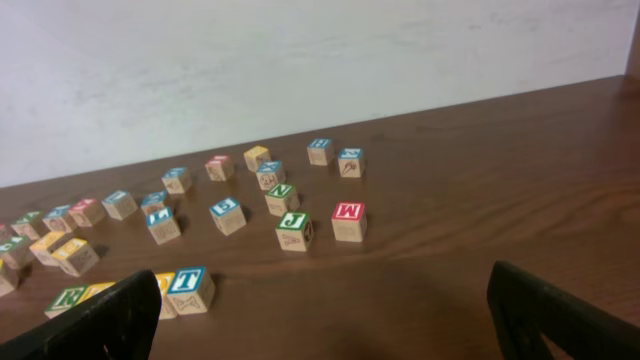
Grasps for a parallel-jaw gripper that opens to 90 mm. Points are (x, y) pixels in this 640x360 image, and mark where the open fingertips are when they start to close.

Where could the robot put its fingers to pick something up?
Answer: [[308, 168], [337, 146]]

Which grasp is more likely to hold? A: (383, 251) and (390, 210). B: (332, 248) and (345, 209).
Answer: B

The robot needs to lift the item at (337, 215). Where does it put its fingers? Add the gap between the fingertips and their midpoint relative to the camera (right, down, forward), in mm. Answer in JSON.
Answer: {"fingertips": [[328, 226], [376, 229]], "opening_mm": 54, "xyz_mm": [38, 53, 352]}

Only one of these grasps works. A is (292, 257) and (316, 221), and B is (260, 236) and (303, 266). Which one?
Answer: A

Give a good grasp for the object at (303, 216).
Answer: [[275, 235], [320, 238]]

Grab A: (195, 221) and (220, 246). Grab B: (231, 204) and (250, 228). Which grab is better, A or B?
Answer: B

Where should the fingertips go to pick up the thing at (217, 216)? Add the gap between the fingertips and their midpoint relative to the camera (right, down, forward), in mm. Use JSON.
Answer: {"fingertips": [[210, 232], [248, 210]], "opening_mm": 54, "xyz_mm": [-108, 53, 405]}

